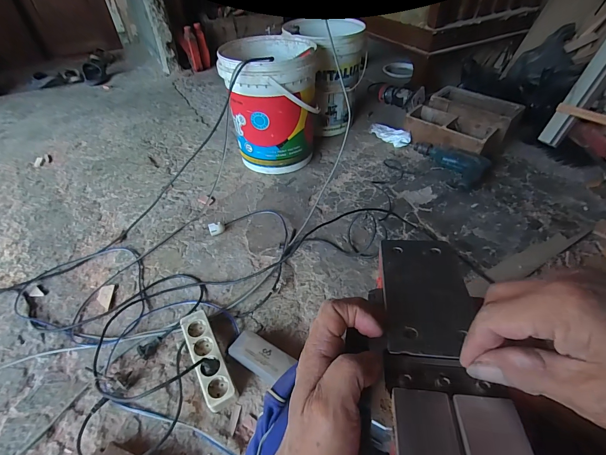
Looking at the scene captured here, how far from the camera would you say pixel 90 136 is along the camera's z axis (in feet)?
4.555

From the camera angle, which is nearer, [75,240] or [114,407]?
[114,407]

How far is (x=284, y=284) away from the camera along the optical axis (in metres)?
0.796

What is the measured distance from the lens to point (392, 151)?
1217 millimetres

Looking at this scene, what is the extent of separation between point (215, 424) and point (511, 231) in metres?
0.870

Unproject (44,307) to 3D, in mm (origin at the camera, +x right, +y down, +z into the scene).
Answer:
(-645, 199, 798)

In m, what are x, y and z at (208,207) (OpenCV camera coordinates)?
(-0.305, -0.063, 1.027)

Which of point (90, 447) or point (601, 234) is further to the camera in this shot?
point (601, 234)

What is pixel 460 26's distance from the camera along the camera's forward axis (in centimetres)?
133.9

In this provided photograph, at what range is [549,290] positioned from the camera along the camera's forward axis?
0.172 m

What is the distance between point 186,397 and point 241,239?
0.420 meters

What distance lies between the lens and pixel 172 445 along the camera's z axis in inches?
22.66

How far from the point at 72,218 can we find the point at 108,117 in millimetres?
714

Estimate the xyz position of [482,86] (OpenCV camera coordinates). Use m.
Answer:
(0.686, -0.538, 1.222)

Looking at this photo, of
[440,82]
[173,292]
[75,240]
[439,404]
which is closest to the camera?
[439,404]

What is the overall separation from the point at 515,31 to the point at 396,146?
91.1 cm

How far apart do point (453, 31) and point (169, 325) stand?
1527 mm

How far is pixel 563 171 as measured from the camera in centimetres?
106.7

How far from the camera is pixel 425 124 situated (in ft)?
3.780

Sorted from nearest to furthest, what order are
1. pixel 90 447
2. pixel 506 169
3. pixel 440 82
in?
pixel 90 447, pixel 506 169, pixel 440 82

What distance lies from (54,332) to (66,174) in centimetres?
71.5

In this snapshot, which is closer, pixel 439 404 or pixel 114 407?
pixel 439 404

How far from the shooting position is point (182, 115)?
1.515m
